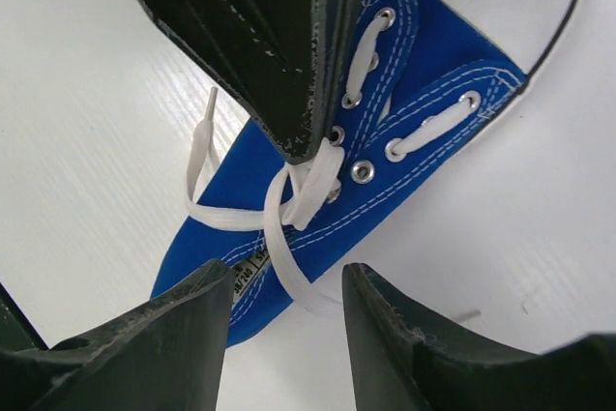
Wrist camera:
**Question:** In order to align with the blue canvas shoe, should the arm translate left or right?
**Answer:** The blue canvas shoe? right.

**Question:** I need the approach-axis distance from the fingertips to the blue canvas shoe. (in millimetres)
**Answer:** 73 mm in the pointing direction.

